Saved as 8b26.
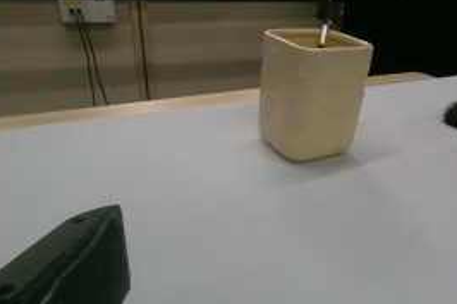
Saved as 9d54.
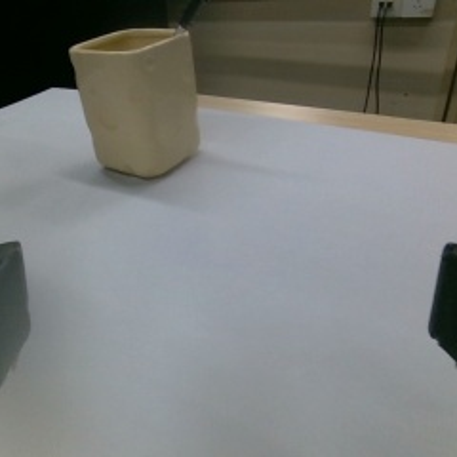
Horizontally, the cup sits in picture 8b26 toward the right.
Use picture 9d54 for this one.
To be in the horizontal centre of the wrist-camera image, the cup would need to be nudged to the right.
